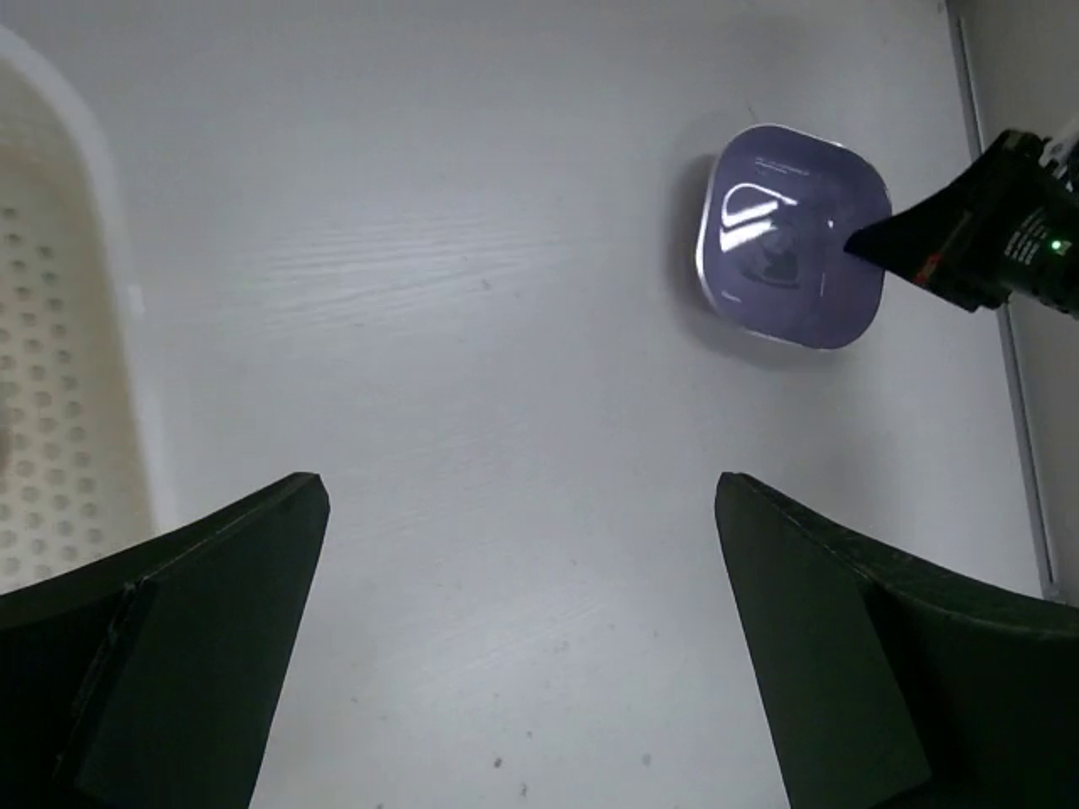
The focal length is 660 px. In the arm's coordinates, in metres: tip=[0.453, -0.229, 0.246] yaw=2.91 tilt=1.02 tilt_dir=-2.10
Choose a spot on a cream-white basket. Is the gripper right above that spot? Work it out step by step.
Cream-white basket: at (59, 422)
Going straight down, the gripper lands at: (352, 468)
Error right in the picture ≈ -0.130 m
Error up in the picture ≈ 0.023 m
Picture right, in the arm's axes = (cos(yaw), sin(yaw)) = (cos(2.91), sin(2.91)) = (-0.973, 0.230)
Picture up, in the arm's axes = (-sin(yaw), cos(yaw)) = (-0.230, -0.973)
Move = error right × picture right + error up × picture up = -0.130 × (-0.973, 0.230) + 0.023 × (-0.230, -0.973) = (0.121, -0.052) m
New position = tip + move = (0.453, -0.229) + (0.121, -0.052) = (0.574, -0.281) m
Length of the move = √(0.121² + (-0.052)²) = 0.132 m
Lined up (within 0.02 m)? 0.132 ≥ 0.02, so no
